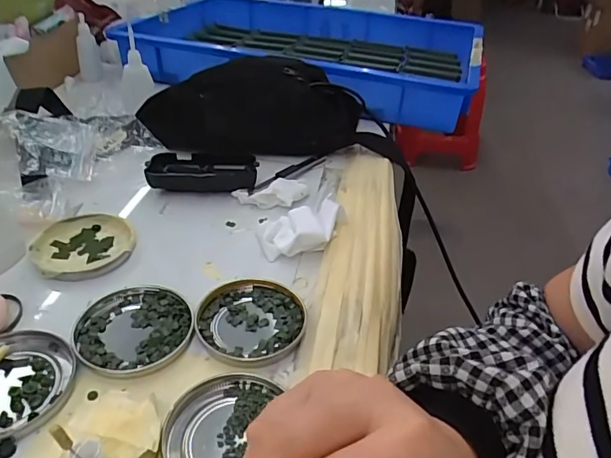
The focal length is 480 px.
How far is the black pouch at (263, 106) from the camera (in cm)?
57.9
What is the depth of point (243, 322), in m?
0.34
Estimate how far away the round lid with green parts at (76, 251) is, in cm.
40.9
